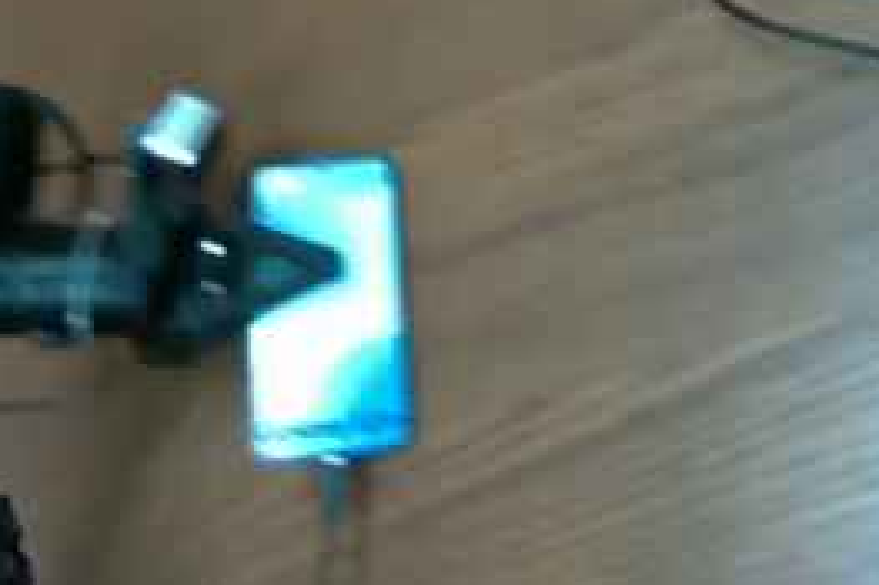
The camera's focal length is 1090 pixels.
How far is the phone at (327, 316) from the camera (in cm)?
57.8
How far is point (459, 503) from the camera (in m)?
0.519
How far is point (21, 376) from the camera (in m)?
0.715
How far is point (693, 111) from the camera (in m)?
0.523
